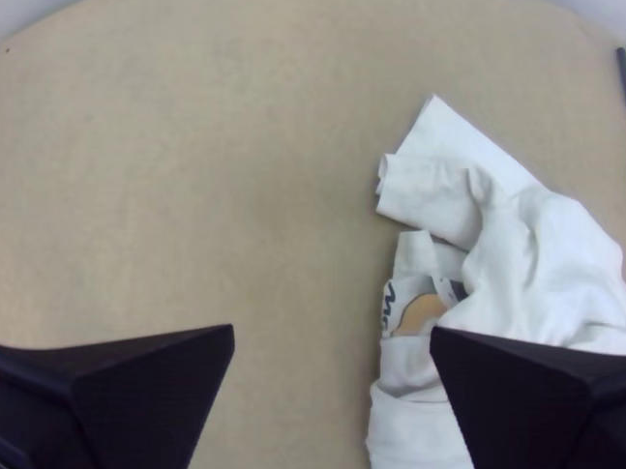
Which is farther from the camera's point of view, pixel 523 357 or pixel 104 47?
pixel 104 47

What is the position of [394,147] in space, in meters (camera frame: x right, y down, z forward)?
(0.066, -0.073, 0.264)

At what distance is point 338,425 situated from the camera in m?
0.23

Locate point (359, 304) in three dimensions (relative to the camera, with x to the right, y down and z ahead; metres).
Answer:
(0.034, 0.051, 0.241)

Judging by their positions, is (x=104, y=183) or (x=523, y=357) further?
(x=104, y=183)

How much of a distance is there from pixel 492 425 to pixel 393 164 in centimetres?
20.0

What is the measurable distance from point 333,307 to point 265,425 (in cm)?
10.5

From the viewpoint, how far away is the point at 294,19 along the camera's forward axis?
10.79 inches

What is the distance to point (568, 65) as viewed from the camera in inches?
12.93

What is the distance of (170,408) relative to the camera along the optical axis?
0.07 m

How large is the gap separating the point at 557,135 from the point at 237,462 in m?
0.46

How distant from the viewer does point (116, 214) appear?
22.9 centimetres

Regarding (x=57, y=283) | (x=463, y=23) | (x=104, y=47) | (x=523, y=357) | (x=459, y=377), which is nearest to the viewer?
(x=523, y=357)

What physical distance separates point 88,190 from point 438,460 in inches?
13.10

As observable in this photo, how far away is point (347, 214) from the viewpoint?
0.25m

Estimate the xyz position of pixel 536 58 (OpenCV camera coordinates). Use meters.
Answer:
(0.284, -0.234, 0.316)

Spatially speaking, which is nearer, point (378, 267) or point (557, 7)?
point (378, 267)

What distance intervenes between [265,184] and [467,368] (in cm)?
19.9

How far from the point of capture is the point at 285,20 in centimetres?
27.3

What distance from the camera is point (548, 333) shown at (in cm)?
18.4

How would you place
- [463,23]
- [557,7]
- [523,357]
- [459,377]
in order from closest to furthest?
[523,357], [459,377], [463,23], [557,7]

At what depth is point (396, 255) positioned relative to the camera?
9.02 inches

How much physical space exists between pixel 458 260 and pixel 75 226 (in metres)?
0.31
